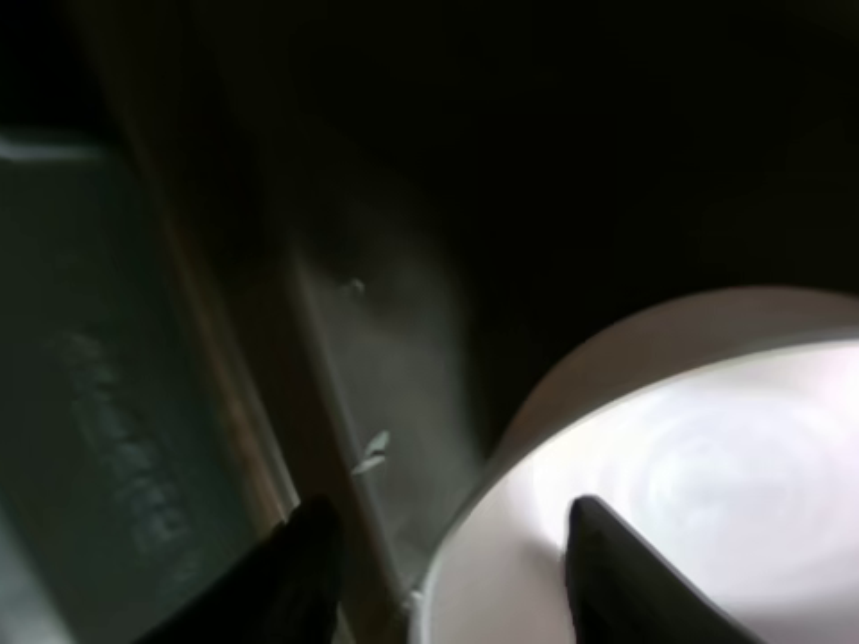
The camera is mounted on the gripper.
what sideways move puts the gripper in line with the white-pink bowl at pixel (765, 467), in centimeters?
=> right 6.9
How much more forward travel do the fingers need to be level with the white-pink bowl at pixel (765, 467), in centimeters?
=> 2.7
